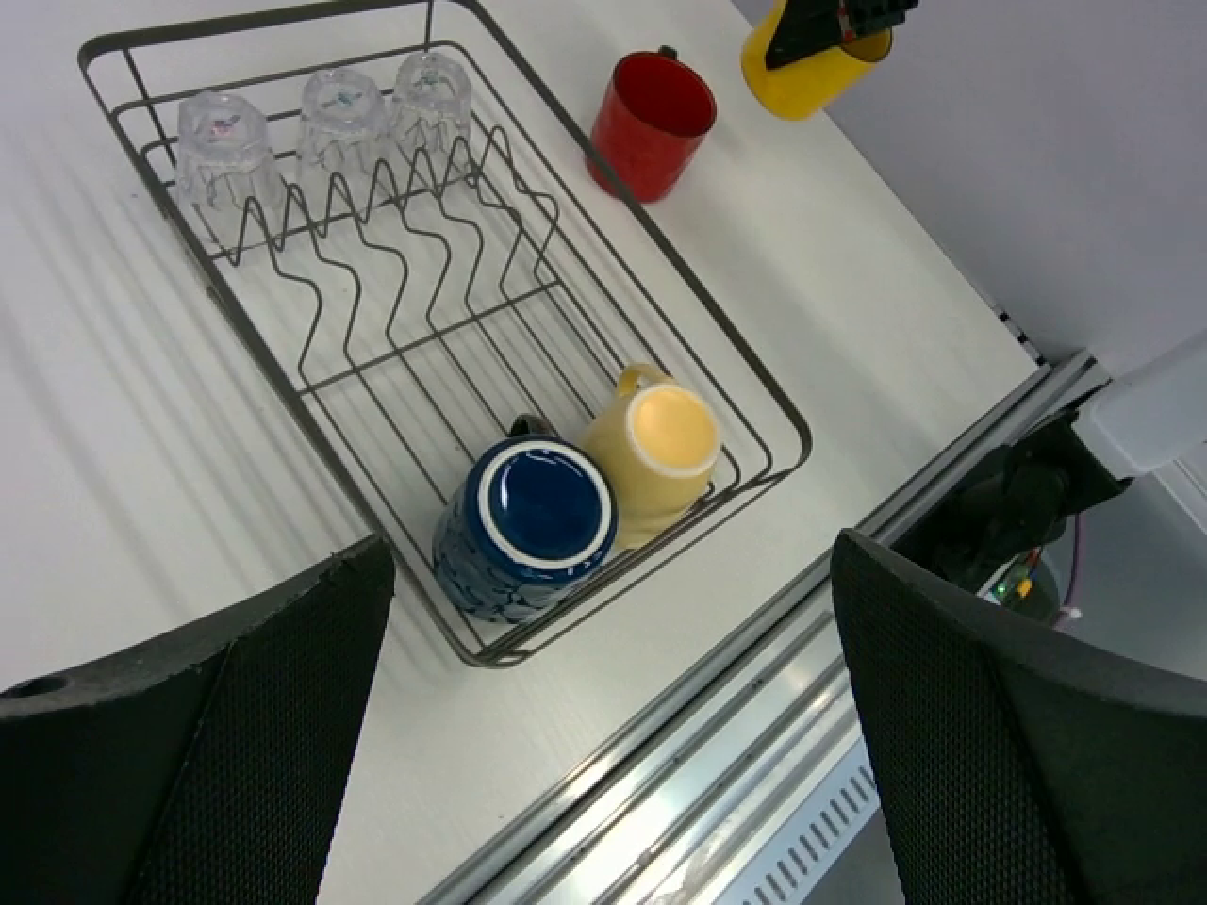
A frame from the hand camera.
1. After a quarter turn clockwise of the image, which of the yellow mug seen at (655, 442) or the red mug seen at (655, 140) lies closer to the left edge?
The yellow mug.
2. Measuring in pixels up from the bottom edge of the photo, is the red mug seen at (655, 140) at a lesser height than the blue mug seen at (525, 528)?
No.
